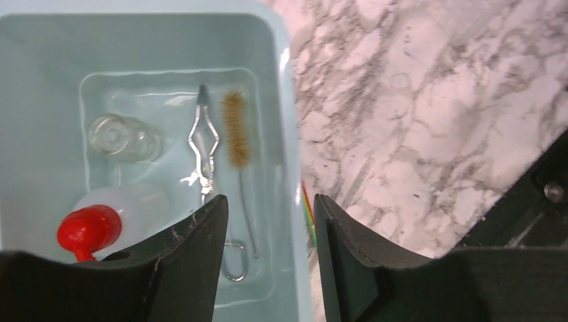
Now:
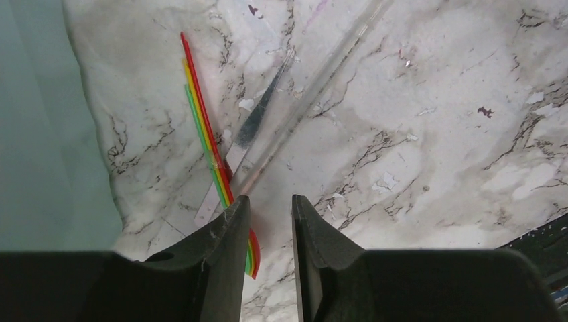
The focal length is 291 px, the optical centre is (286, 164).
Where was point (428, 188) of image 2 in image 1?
[403, 232]
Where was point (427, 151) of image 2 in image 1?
[398, 214]
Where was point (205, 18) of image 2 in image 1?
[308, 170]
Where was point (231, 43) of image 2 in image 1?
[317, 178]
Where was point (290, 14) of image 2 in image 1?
[339, 166]
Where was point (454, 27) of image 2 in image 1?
[397, 166]
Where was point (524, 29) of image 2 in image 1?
[420, 165]
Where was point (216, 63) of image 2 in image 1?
[311, 186]
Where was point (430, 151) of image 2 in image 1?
[400, 215]
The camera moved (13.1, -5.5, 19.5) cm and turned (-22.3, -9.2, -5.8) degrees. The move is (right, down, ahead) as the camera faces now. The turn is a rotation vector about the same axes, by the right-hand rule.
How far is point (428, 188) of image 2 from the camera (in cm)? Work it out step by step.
Same point in image 1: (403, 232)
Lens distortion: small
Corrected for the turn = (403, 232) rotated by (22.3, 9.2, 5.8) degrees = (456, 133)
Disparity in y = 133 - 188 = -55 px
Pixels from centre = 133 - 164 = -31 px
Depth = (focal length * move down - pixels from centre * move ahead) / disparity = (291 * (-5.5) - (-31) * 19.5) / (-55) = (-1600.5 - (-604.5)) / (-55) = -996 / (-55) = 18.1 cm
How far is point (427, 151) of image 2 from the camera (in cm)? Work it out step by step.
Same point in image 1: (398, 214)
Lens distortion: small
Corrected for the turn = (398, 214) rotated by (22.3, 9.2, 5.8) degrees = (456, 113)
Disparity in y = 113 - 151 = -38 px
Pixels from centre = 113 - 164 = -51 px
Depth = (focal length * move down - pixels from centre * move ahead) / disparity = (291 * (-5.5) - (-51) * 19.5) / (-38) = (-1600.5 - (-994.5)) / (-38) = -606 / (-38) = 15.9 cm
